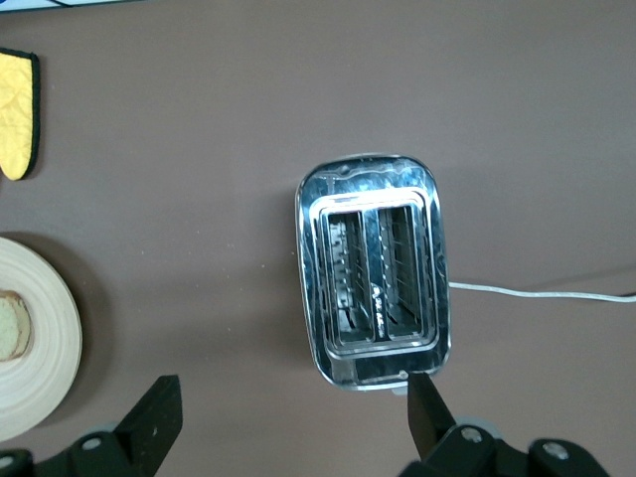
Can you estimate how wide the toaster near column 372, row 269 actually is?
15.5 centimeters wide.
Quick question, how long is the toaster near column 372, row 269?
I make the toaster near column 372, row 269 about 24.8 centimeters.
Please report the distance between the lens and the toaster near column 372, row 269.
40.2 centimeters from the camera.
